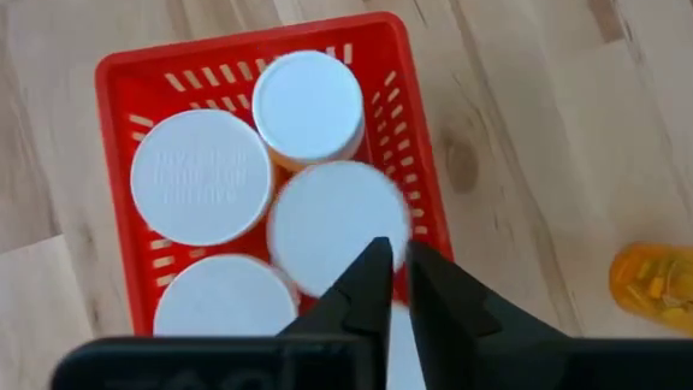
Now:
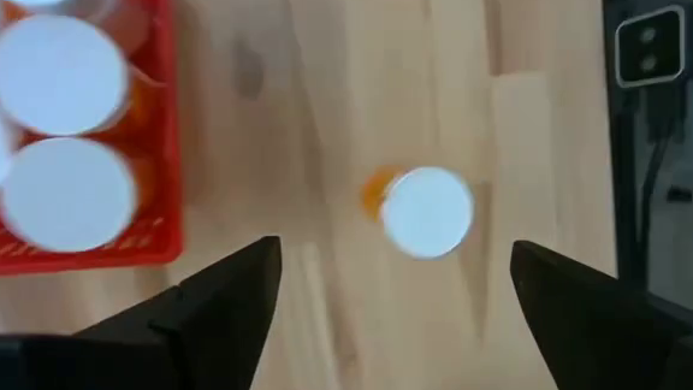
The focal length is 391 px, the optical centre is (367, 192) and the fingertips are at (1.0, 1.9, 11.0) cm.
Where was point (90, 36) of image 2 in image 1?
[369, 177]
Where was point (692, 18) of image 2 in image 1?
out of view
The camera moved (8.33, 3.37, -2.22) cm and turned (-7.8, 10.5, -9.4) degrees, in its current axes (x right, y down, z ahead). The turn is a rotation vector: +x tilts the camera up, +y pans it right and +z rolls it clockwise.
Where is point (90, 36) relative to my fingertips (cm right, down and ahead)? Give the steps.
Same point in image 1: (369, 177)
Lens distortion: small
Corrected for the turn = (369, 177) rotated by (7.8, -10.5, 9.4) degrees = (303, 117)
Shift in x = 303 − 90 = 213 px
Pixels from centre = 303 − 367 = -64 px
Depth = (focal length × move right − pixels from centre × move ahead) ÷ shift = (391 × 8.33 − (-64) × (-2.22)) ÷ 213 = (3257.03 − 142.08) ÷ 213 = 3114.95 ÷ 213 = 14.6 cm
Right of the camera ≈ -10.5 cm
Down from the camera ≈ -5.9 cm
From the fingertips = (right, down, depth) − fingertips = (-10.5, -5.9, 14.6) − (1.0, 1.9, 11.0) = (-11.5, -7.8, 3.6) cm
Is that point where the fingertips would close? no
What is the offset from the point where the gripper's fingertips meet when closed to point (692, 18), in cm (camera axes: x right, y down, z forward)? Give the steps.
Same point in image 1: out of view, so can't triangulate
Depth ≈ 23.0 cm
Right of the camera ≈ 19.4 cm
Down from the camera ≈ -10.4 cm
From the fingertips = (right, down, depth) − fingertips = (19.4, -10.4, 23.0) − (1.0, 1.9, 11.0) = (18.4, -12.3, 12.0) cm
Is that point where the fingertips would close? no
